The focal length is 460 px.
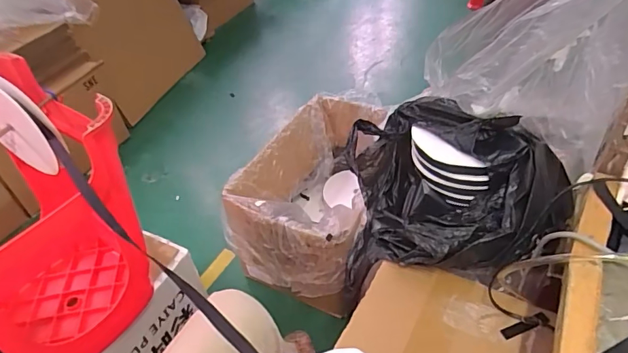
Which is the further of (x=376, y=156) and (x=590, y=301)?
(x=376, y=156)

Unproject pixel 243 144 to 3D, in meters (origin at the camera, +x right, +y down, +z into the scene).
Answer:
(-0.304, -0.139, 1.978)

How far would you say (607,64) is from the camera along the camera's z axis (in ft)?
1.941

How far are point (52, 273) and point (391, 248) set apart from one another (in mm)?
735

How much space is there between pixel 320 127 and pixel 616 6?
91.4 centimetres

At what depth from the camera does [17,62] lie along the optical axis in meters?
0.785

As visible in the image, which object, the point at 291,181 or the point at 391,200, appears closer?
the point at 391,200

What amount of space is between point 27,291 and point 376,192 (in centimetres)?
76.3

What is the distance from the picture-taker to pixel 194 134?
200.9 centimetres

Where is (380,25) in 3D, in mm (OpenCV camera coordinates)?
(369, -833, 2524)

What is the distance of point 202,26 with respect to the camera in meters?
2.435

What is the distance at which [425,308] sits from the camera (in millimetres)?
672

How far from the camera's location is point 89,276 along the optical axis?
974 millimetres

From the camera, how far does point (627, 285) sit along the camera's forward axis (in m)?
0.469

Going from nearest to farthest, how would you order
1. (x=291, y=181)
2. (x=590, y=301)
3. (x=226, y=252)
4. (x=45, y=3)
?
(x=590, y=301) → (x=291, y=181) → (x=226, y=252) → (x=45, y=3)

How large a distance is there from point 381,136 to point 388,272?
11.81 inches

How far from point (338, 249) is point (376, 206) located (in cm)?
20.6

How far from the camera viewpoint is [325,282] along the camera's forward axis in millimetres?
1071

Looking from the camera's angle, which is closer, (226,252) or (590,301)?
(590,301)

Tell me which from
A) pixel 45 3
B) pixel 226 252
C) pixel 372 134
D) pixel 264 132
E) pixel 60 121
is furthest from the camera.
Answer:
pixel 264 132

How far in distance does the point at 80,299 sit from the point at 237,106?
128.8 centimetres

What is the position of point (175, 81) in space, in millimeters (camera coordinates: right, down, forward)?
(-641, -439, 2122)

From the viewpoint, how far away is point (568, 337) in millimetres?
410
